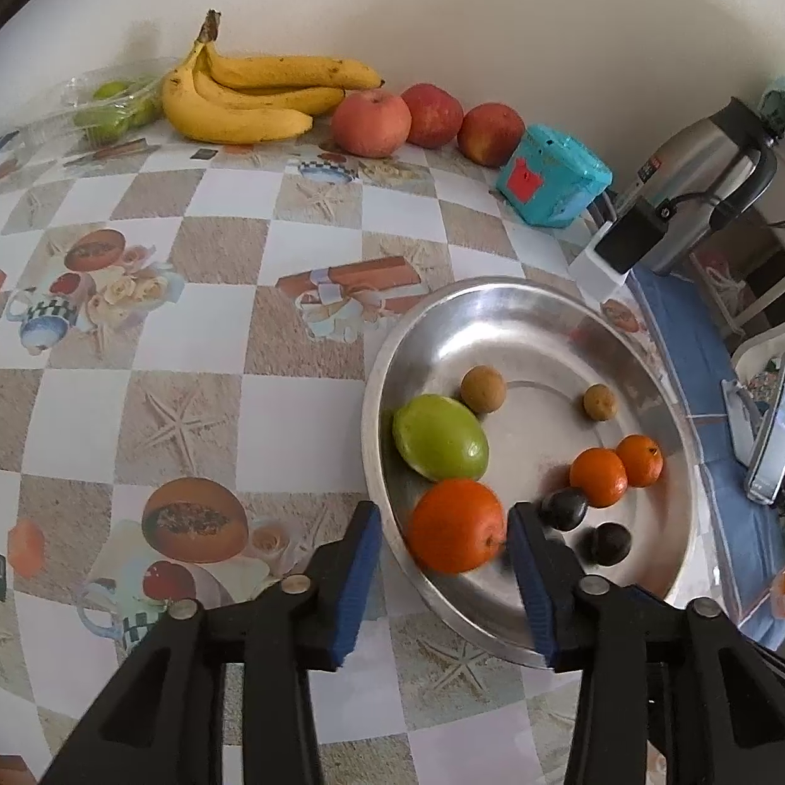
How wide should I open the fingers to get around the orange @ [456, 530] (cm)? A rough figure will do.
About 4 centimeters.
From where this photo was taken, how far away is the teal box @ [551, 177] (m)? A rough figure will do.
About 0.30 meters.
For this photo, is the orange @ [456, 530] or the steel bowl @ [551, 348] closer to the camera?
The orange.
